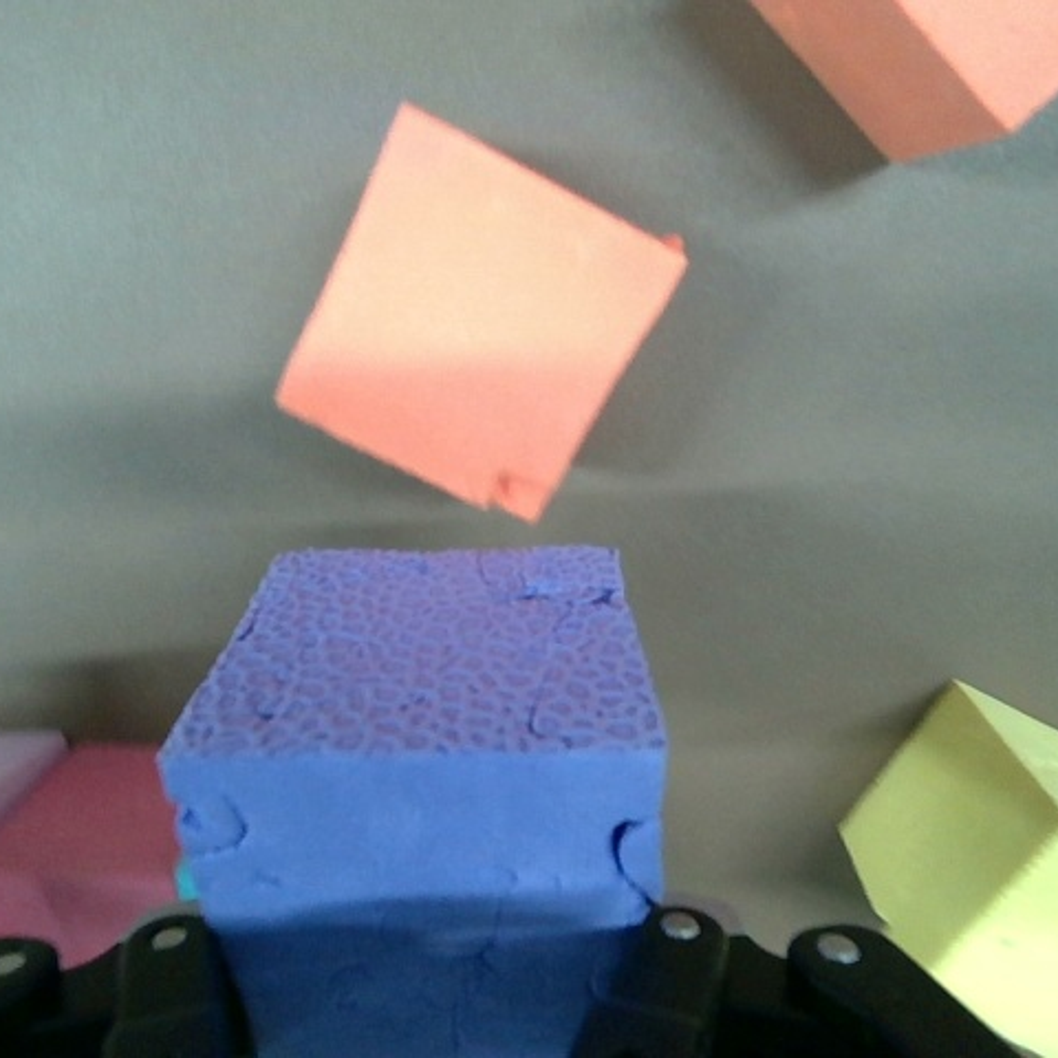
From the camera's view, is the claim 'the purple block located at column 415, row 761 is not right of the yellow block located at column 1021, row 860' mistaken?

No

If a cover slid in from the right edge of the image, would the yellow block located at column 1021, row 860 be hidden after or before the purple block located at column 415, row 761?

Before

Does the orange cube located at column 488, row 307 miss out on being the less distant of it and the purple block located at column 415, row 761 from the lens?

Yes

